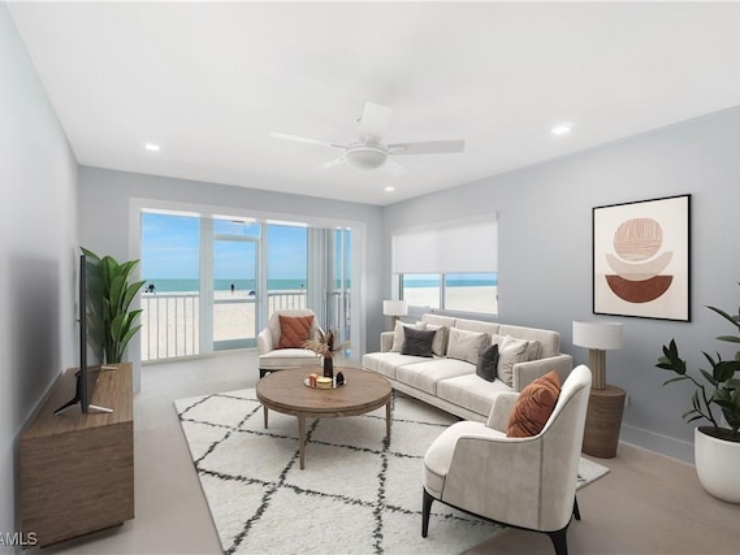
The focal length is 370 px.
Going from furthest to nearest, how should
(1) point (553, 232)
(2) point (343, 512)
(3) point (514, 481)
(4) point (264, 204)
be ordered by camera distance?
(4) point (264, 204), (1) point (553, 232), (2) point (343, 512), (3) point (514, 481)

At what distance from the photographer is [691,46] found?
76.3 inches

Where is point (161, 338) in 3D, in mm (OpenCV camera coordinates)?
(-3399, 995, 6035)

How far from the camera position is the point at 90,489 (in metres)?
1.81

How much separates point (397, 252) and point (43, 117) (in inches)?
173

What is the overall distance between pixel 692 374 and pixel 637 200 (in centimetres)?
141

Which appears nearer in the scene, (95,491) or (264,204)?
(95,491)

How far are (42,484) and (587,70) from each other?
138 inches

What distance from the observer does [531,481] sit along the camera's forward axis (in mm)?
1723

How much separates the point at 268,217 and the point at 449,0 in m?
3.97

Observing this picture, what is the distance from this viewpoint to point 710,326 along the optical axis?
108 inches

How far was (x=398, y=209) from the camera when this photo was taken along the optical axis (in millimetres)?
5832

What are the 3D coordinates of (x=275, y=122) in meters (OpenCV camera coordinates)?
(-0.73, -1.19, 2.86)

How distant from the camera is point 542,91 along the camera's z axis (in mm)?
2403

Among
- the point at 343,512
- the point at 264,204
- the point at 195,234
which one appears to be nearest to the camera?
the point at 343,512

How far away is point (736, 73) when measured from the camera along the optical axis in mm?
2199

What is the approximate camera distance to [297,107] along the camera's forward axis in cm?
259

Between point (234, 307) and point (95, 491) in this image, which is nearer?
point (95, 491)

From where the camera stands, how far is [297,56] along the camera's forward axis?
2007 millimetres

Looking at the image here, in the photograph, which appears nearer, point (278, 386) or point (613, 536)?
point (613, 536)

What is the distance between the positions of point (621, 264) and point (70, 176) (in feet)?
16.4

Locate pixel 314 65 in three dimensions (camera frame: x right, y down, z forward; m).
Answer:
(-0.32, -1.19, 2.09)

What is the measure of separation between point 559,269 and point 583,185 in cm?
81
